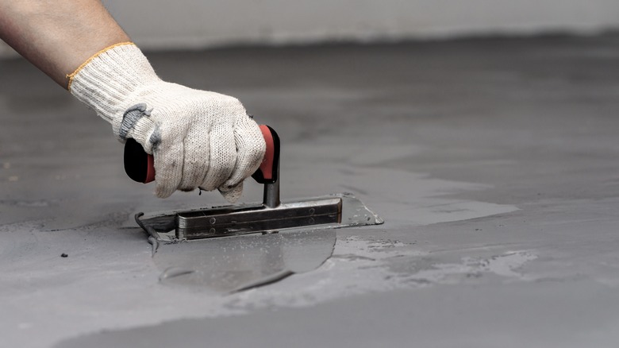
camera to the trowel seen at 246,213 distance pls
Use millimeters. around 1111 millimeters
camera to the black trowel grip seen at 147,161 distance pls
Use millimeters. around 1039 millimeters
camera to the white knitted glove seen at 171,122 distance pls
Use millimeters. around 1023 millimeters
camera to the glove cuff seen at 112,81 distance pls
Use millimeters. around 1057 millimeters
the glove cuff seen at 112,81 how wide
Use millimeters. around 69 millimeters
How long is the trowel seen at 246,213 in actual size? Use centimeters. around 24.7 centimeters
